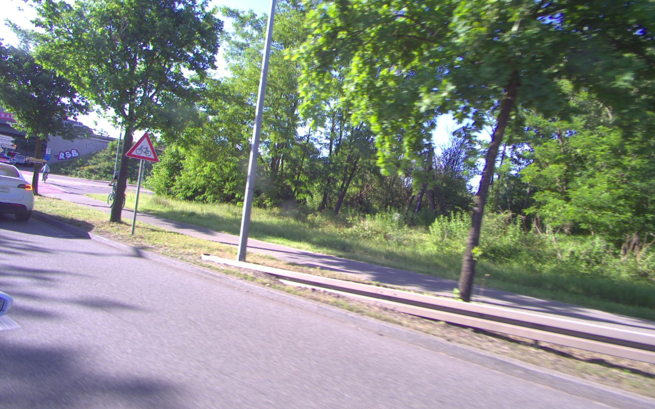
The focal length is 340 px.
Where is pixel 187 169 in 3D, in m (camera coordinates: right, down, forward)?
(-10.40, -3.12, 24.72)

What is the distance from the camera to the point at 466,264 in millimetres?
5350

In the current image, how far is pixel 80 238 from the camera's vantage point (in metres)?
9.20

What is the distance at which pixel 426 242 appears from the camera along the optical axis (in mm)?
14547

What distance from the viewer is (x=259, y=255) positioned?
29.0ft

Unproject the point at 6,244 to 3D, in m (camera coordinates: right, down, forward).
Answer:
(-6.71, 0.61, 7.01)

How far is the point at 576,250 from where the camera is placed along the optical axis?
11216 millimetres

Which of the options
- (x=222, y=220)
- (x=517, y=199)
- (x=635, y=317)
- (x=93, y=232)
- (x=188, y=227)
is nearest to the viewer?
(x=635, y=317)

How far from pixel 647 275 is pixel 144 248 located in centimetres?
1487

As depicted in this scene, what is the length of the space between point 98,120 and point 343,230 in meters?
10.7

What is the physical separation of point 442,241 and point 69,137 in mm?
18378

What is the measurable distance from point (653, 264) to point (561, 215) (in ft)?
9.36

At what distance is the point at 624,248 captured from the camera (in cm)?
1166

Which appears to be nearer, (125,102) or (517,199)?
(125,102)

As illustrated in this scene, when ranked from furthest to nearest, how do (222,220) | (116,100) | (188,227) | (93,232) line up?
(222,220) > (188,227) > (116,100) > (93,232)

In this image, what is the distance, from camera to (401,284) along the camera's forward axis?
24.6 ft

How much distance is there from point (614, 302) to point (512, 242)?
17.2 ft

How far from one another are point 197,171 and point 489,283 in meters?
20.6

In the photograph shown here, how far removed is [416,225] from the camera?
57.2 feet

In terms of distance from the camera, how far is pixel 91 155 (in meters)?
54.4

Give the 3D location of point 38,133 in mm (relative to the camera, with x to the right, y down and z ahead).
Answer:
(-14527, -3875, 16806)

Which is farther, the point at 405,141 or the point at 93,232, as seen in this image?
the point at 93,232

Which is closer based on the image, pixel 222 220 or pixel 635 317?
pixel 635 317
